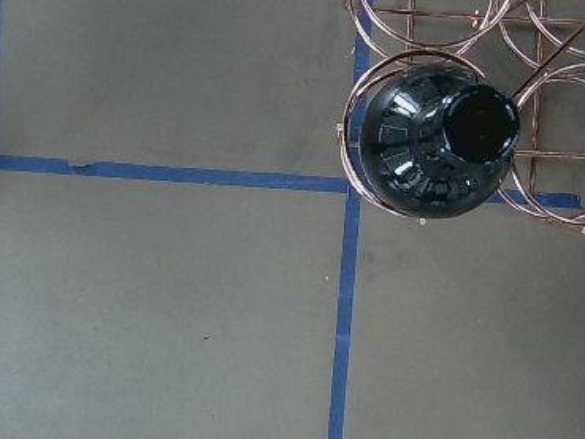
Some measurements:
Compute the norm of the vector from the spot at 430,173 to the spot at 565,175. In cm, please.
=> 21.1 cm
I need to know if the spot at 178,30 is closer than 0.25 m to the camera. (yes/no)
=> No
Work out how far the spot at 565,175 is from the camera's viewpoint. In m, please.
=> 0.477 m
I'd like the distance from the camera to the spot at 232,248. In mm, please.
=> 496 mm
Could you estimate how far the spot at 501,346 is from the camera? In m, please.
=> 0.485 m
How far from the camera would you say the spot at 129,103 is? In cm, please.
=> 49.5 cm
